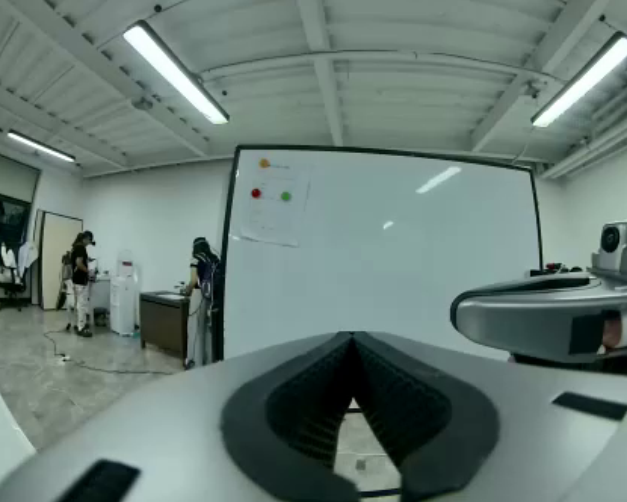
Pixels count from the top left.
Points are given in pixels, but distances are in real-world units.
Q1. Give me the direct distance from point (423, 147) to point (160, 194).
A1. Approximately 4.07 metres.

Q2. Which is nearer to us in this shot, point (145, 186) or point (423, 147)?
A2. Point (423, 147).

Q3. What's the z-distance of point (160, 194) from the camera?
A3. Approximately 3.43 metres.

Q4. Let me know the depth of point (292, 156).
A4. Approximately 0.75 metres.

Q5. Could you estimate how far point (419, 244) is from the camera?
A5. Approximately 0.70 metres.

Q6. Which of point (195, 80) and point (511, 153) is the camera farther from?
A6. Point (511, 153).

